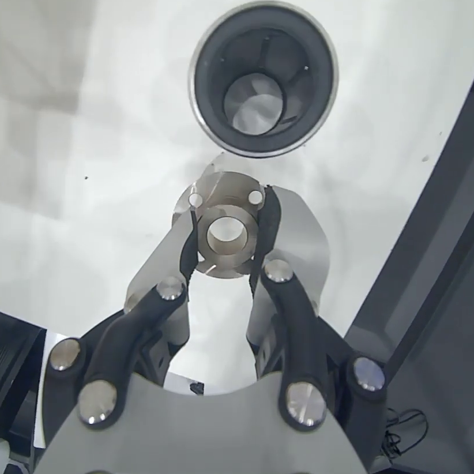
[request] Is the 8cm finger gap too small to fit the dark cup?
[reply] no
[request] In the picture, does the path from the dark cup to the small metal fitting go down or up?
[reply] down
